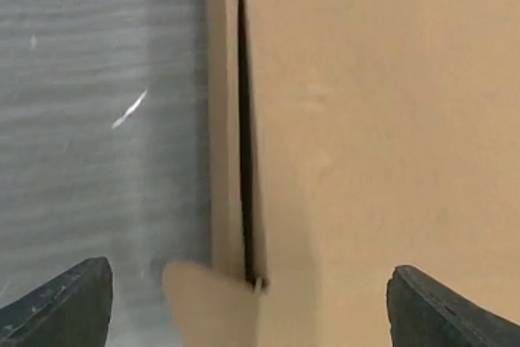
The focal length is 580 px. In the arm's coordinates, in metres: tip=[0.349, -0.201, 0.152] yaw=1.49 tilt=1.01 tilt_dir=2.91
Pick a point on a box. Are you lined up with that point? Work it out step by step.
Box: pixel (465, 79)
Spot straight below the gripper: (193, 267)
Gap right in the image ~ 0.115 m
Gap up in the image ~ 0.084 m
Image right, in the arm's axes = (cos(yaw), sin(yaw)) = (cos(1.49), sin(1.49)) = (0.081, 0.997)
Image up, in the arm's axes = (-sin(yaw), cos(yaw)) = (-0.997, 0.081)
Move = gap right * image right + gap up * image up = 0.115 * (0.081, 0.997) + 0.084 * (-0.997, 0.081) = (-0.074, 0.121) m
Goal = tip + move = (0.349, -0.201) + (-0.074, 0.121) = (0.275, -0.080) m
Distance to move = sqrt((-0.074)**2 + 0.121**2) = 0.142 m
Lined up (within 0.02 m)? 0.142 >= 0.02, so no
